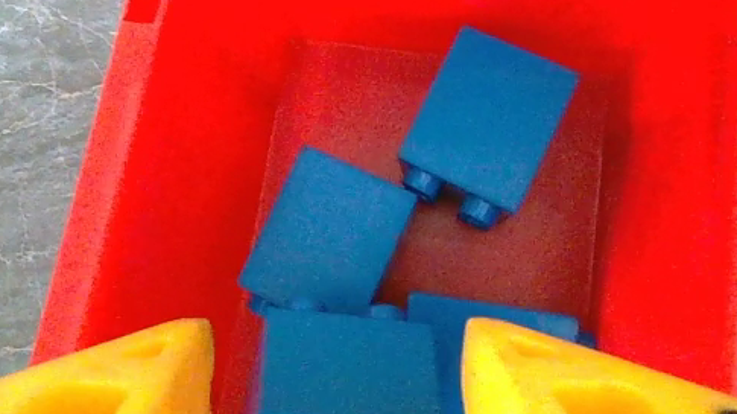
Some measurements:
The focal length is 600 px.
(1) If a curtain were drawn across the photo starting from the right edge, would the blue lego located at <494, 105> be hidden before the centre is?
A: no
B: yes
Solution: B
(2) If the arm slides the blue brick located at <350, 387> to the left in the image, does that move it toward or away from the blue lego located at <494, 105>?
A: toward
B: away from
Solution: B
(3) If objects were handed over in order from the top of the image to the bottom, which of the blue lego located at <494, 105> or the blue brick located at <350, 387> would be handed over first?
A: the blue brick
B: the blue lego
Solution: B
